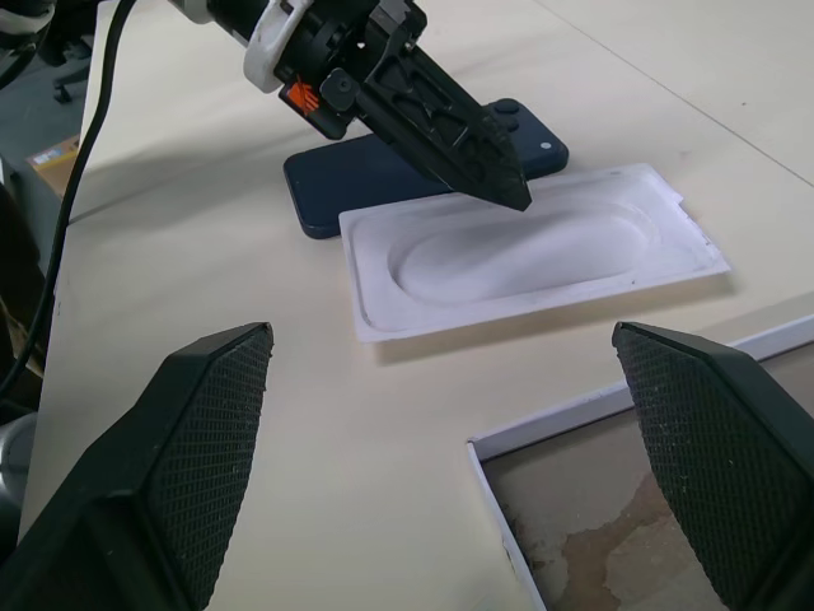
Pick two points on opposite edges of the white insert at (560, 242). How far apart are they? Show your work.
True span: about 16.8 cm
Edges: (351, 278), (691, 220)
Span in pixels = sqrt((691 - 351)^2 + (278 - 220)^2) = 345 px
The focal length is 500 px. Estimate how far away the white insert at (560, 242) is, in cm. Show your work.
Depth = focal length * true span / span in pixels = 500 * 16.8 / 345 = 24.3 cm
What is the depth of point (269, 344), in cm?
10.0
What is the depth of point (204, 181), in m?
0.31
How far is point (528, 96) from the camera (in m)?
0.34
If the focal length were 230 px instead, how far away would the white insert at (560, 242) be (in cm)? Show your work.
Depth = focal length * true span / span in pixels = 230 * 16.8 / 345 = 11.2 cm
